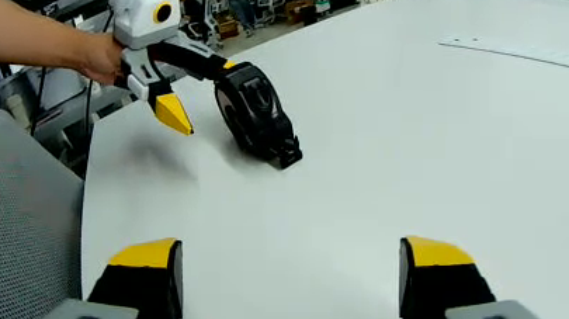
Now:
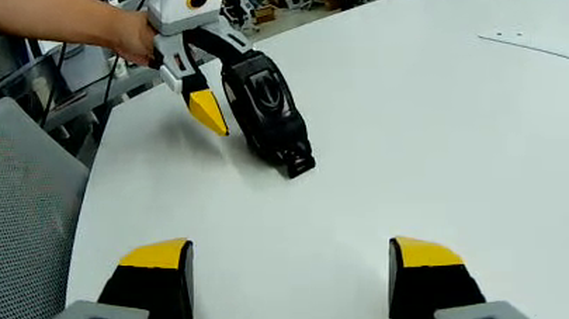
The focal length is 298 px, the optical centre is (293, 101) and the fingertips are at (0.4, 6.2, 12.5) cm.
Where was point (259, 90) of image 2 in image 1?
[252, 95]
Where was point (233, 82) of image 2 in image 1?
[228, 89]
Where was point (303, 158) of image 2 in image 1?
[292, 150]
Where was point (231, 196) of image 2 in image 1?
[224, 194]
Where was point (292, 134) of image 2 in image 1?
[281, 132]
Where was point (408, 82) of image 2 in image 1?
[378, 86]
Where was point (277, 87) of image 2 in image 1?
[267, 92]
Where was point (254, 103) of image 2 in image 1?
[249, 106]
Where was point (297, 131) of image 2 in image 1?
[284, 129]
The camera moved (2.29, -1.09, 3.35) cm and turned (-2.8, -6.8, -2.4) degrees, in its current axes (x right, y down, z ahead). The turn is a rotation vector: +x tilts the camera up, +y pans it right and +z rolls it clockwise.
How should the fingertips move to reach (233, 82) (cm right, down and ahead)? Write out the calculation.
Match in image 1: (228, 89)
Lens distortion: small
Without the rotation = (228, 89) rotated by (2.8, 6.8, 2.4) degrees = (265, 73)
Parallax in x = 265 - 233 = 32 px
Pixels from centre = 265 - 293 = -28 px
Depth = (focal length * move right - pixels from centre * move ahead) / parallax = (298 * 2.29 - (-28) * 3.35) / 32 = (682.42 - (-93.8)) / 32 = 776.22 / 32 = 24.3 cm
Right of the camera = (x - centre x) * depth / focal length = (233 - 293) * 24.3 / 298 = -4.9 cm
Down from the camera = (y - centre y) * depth / focal length = (82 - 101) * 24.3 / 298 = -1.5 cm
From the fingertips = (right, down, depth) - fingertips = (-4.9, -1.5, 24.3) - (0.4, 6.2, 12.5) = (-5.3, -7.7, 11.8) cm
Between the fingers? no
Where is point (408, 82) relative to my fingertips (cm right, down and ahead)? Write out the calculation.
Match in image 1: (378, 86)
Lens distortion: too large to triangulate
Depth by eye ~ 31.6 cm
Right of the camera ~ 12.9 cm
Down from the camera ~ -2.2 cm
From the fingertips = (right, down, depth) - fingertips = (12.9, -2.2, 31.6) - (0.4, 6.2, 12.5) = (12.5, -8.4, 19.1) cm
Between the fingers? no
